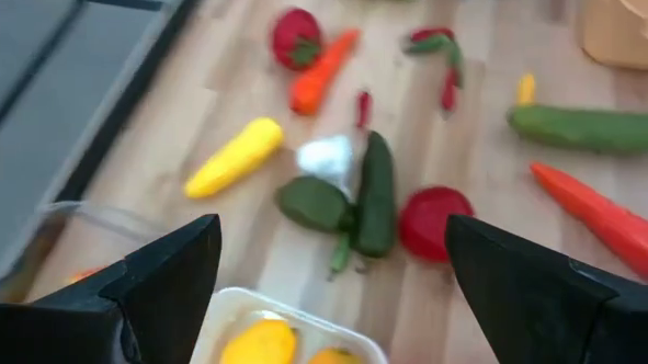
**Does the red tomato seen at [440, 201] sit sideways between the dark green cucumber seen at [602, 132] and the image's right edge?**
no

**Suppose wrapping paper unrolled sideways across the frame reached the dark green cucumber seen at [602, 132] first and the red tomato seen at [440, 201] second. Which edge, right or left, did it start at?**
right

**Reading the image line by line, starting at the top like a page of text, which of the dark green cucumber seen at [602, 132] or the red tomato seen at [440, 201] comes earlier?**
the dark green cucumber

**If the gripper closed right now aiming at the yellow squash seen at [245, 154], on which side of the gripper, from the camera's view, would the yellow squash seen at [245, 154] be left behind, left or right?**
left

